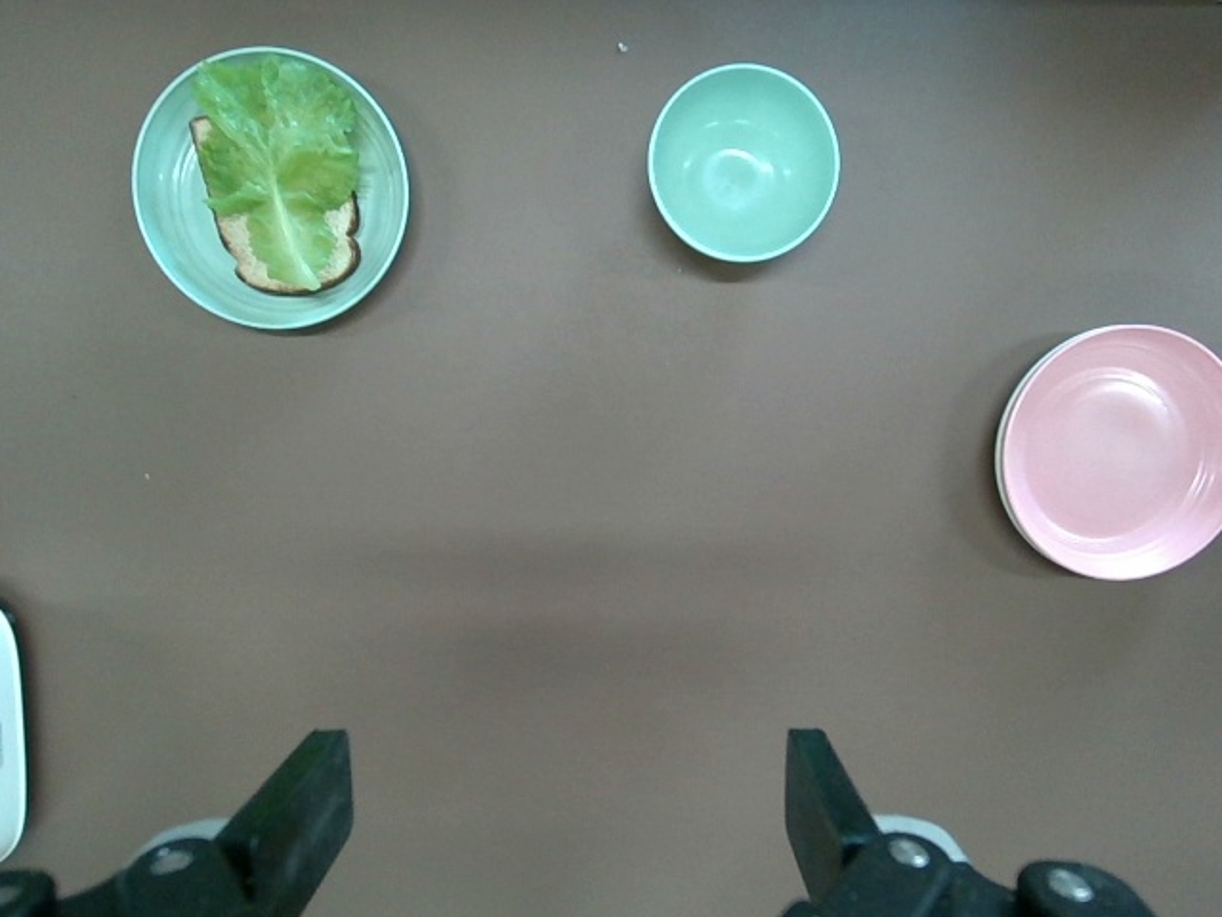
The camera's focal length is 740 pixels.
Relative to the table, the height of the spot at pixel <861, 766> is 0.000 meters.
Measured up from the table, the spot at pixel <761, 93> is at 0.031 meters.
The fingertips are 0.426 meters off the table.
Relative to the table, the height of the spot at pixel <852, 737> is 0.000 meters.
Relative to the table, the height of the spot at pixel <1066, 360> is 0.020 meters.
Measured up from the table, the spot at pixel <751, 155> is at 0.015 meters.
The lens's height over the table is 0.583 meters.
